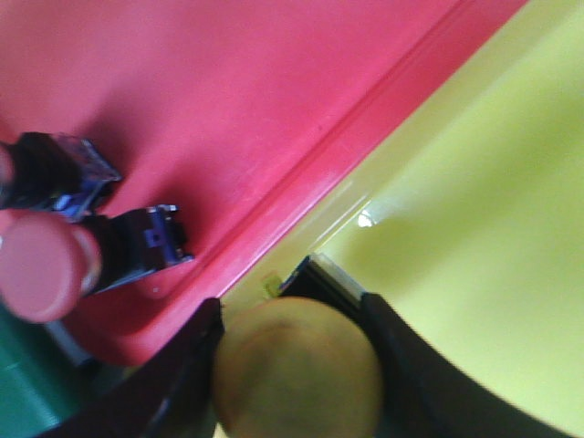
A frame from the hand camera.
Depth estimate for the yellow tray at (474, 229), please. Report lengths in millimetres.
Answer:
191 millimetres.
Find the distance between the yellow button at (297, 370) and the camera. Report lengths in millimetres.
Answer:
89 millimetres.
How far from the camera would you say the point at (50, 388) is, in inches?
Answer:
6.9 inches.
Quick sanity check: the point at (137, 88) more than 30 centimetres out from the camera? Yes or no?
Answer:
No.
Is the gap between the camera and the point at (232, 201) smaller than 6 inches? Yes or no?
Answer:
No.
